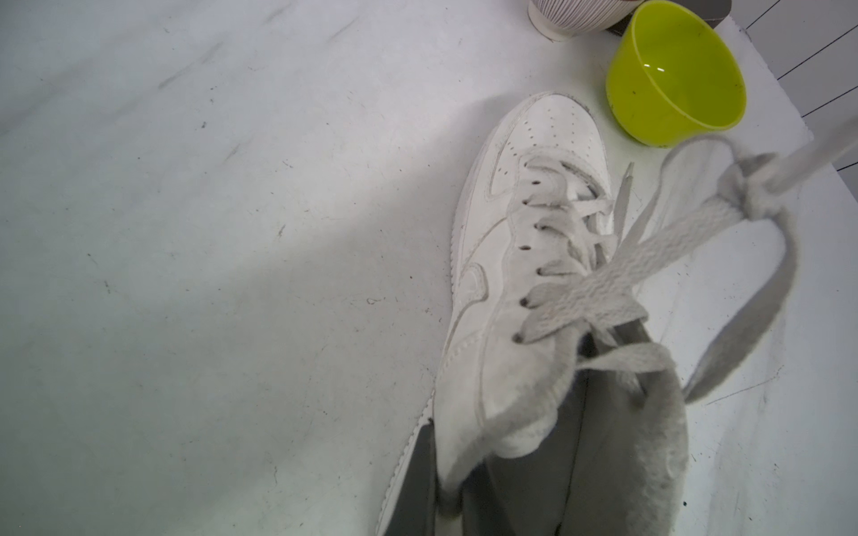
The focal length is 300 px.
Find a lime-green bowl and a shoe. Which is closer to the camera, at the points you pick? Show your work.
Lime-green bowl: at (675, 84), depth ~ 27.4 cm
Shoe: at (540, 266), depth ~ 9.7 cm
Depths: 9.7 < 27.4
Closer to the camera: shoe
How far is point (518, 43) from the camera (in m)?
0.249
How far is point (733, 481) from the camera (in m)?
0.205
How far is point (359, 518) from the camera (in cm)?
14.2
